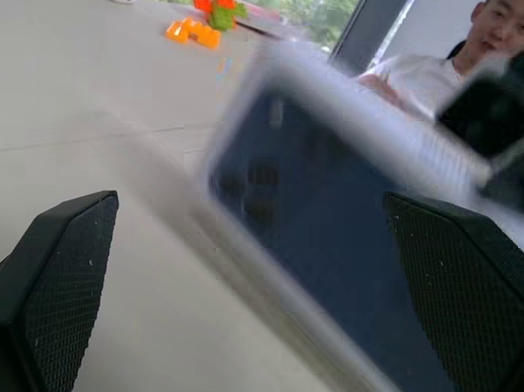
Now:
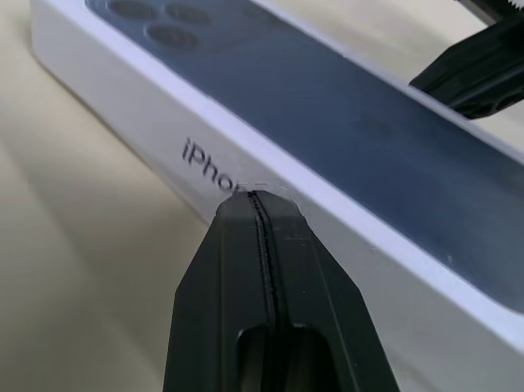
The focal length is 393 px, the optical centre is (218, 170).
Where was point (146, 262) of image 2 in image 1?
[277, 302]
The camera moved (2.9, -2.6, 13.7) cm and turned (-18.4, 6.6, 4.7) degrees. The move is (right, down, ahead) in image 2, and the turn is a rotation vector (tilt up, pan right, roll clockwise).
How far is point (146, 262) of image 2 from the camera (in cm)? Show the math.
In image 1: (277, 302)
Lens distortion: small
With the camera's turn undone = (277, 302) rotated by (18.4, -6.6, -4.7) degrees = (234, 167)
Shift in y = 167 − 262 = -95 px
Pixels from centre = 167 − 170 = -3 px
Depth = (focal length × move down − pixels from centre × move ahead) ÷ shift = (393 × (-2.6) − (-3) × 13.7) ÷ (-95) = (-1021.8 − (-41.1)) ÷ (-95) = -980.7 ÷ (-95) = 10.3 cm
